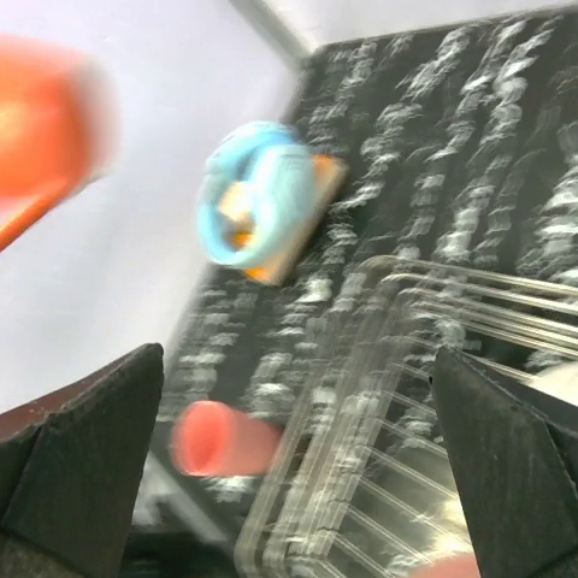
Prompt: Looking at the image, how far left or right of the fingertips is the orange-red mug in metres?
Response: Around 0.121 m left.

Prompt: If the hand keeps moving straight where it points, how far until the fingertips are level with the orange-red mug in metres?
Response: About 0.105 m.

